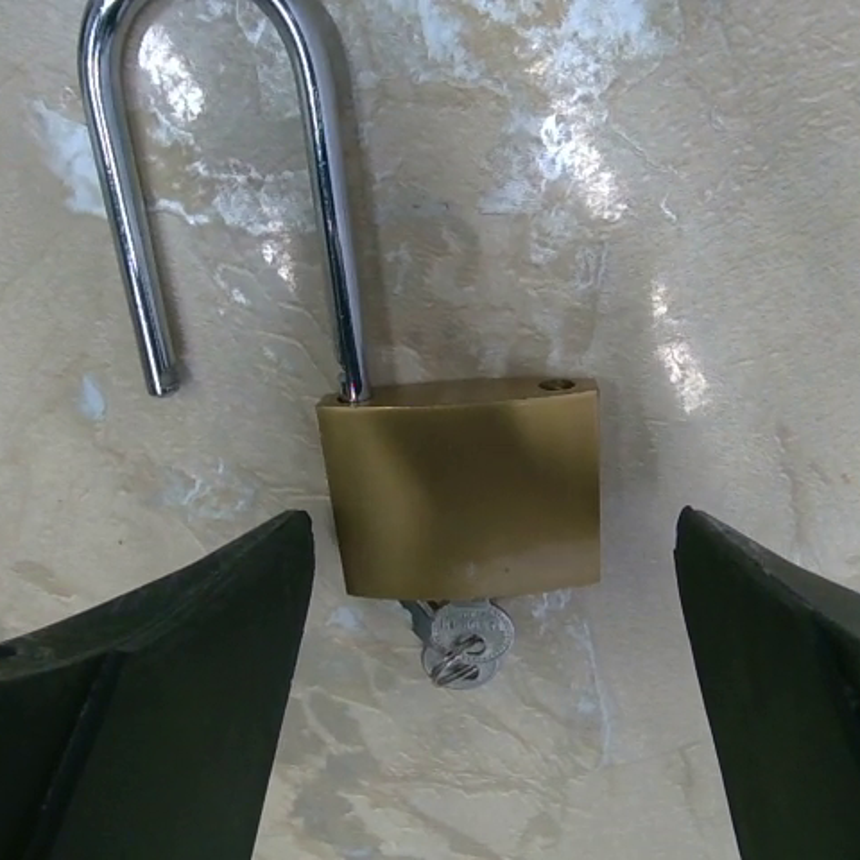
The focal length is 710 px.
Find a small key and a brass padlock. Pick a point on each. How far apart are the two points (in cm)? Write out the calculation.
Small key: pixel (459, 619), depth ≈ 16.2 cm
Brass padlock: pixel (463, 482), depth ≈ 14.3 cm
Difference in the image plane ≈ 3.3 cm
Depth difference = 16.2 − 14.3 = 1.9 cm
Straight-line distance = √(difference in the image plane² + depth difference²) = √(3.3² + 1.9²) = 3.8 cm
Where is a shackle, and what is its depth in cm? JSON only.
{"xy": [97, 70], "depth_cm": 12.4}
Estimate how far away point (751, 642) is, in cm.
10.3
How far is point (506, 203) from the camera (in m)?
0.14
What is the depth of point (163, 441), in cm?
15.4
